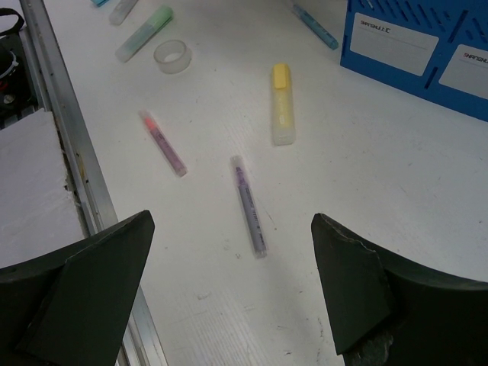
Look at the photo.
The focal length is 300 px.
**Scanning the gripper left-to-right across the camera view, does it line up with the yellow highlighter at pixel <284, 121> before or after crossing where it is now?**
after

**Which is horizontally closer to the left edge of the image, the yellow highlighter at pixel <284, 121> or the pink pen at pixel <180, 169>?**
the pink pen

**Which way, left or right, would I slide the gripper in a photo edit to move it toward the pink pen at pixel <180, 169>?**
left

